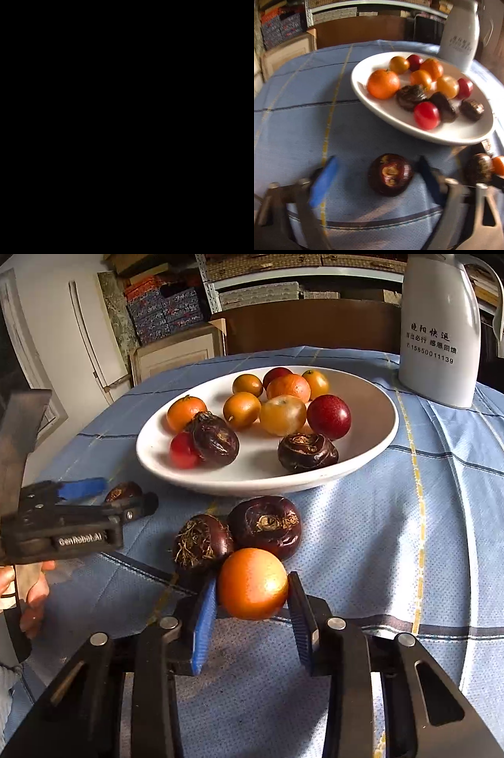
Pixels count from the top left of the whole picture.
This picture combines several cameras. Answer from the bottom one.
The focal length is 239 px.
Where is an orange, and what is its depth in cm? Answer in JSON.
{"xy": [253, 583], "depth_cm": 10.3}
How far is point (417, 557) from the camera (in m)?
0.122
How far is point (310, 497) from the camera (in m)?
0.164
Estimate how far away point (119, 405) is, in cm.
43.7
